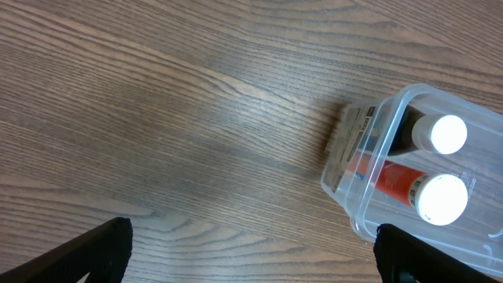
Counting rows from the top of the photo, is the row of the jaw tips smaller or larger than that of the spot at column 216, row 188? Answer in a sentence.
The row number is larger for the jaw tips.
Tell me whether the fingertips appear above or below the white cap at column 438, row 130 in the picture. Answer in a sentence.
In the picture, the fingertips are below the white cap at column 438, row 130.
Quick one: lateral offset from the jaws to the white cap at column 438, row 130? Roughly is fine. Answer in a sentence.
Taken left-right from the claw, the white cap at column 438, row 130 is located 14cm right.
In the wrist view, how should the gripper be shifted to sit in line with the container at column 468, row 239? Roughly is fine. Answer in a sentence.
Depth aside, aligning with the container at column 468, row 239 needs a move of 30cm right and 20cm down.
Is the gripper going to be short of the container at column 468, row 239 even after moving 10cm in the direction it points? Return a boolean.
true
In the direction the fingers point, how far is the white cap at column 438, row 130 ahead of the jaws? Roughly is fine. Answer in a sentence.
Only counting the approach direction, the white cap at column 438, row 130 is forward of the fingertip plane by 10cm.
